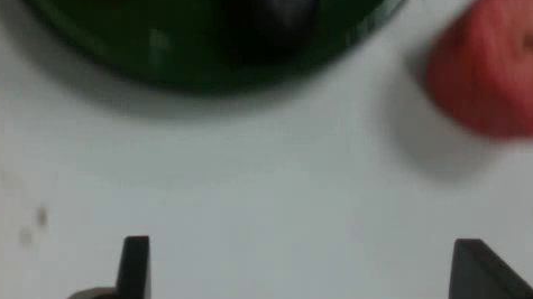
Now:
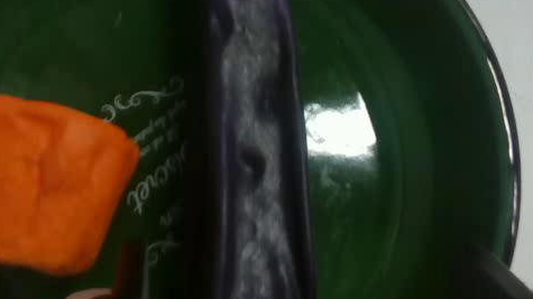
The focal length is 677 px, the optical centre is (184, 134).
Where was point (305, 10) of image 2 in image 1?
out of view
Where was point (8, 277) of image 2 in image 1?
out of view
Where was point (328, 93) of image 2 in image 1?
out of view
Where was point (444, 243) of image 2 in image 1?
out of view
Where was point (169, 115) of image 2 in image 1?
out of view
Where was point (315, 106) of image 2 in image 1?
out of view
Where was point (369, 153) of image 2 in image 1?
out of view
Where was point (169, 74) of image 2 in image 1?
out of view
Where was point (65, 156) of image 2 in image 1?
out of view
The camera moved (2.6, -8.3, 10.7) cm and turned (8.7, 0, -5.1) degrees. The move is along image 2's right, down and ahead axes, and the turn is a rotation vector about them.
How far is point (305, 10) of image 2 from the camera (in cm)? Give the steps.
Match in image 1: out of view, so can't triangulate
Depth ≈ 26.5 cm
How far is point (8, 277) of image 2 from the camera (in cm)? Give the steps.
Match in image 1: out of view, so can't triangulate
Depth ≈ 23.9 cm
